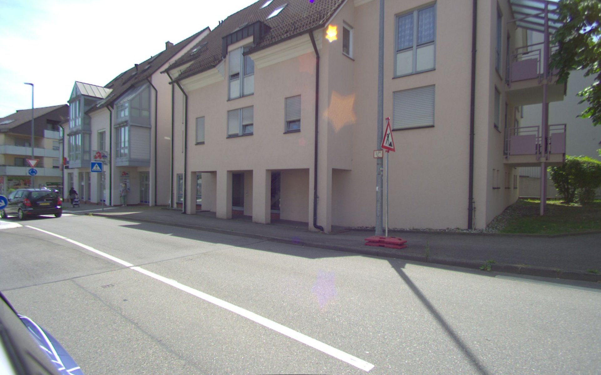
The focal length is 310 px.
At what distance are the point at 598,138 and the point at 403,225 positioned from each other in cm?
1733

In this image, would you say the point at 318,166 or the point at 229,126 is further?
the point at 229,126

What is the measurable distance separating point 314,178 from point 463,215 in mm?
4964

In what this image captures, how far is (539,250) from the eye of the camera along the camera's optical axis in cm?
628

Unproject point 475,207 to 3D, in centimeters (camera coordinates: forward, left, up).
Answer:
(949, -545, -64)

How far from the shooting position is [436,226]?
10.1 meters

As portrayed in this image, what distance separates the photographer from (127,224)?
40.1ft

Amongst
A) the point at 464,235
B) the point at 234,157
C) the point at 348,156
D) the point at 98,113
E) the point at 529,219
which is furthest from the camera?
the point at 98,113

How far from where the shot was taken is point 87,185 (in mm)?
27754

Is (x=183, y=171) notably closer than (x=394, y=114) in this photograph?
No

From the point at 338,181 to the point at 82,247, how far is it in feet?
28.6

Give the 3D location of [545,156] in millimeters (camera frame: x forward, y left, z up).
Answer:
(10996, -8788, 1034)

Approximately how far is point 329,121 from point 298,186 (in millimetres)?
3893

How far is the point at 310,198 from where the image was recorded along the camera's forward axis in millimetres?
11362

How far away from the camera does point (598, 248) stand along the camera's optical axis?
20.2ft

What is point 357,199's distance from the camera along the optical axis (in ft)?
39.8

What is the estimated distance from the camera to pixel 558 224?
328 inches

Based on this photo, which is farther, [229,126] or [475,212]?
[229,126]

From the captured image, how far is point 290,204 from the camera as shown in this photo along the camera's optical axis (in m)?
14.4

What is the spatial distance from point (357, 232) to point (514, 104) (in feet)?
33.9

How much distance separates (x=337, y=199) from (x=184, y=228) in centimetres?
593

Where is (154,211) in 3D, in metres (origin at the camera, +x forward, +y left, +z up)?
(16.87, 7.62, -1.32)

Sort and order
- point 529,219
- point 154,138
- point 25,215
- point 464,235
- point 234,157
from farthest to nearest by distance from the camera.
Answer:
point 154,138 > point 25,215 > point 234,157 > point 529,219 > point 464,235
